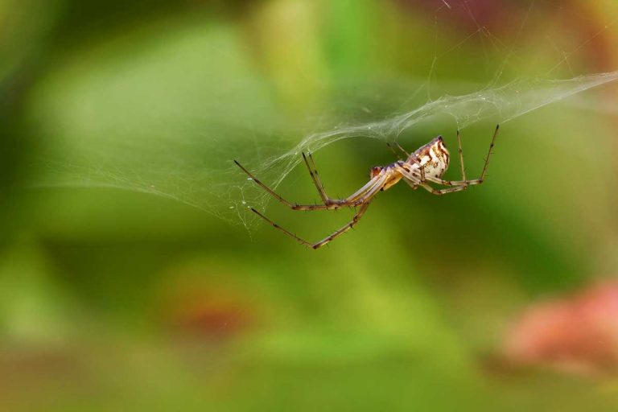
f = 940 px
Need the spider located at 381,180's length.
1.7cm.

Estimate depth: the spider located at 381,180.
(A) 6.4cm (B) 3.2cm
(A)

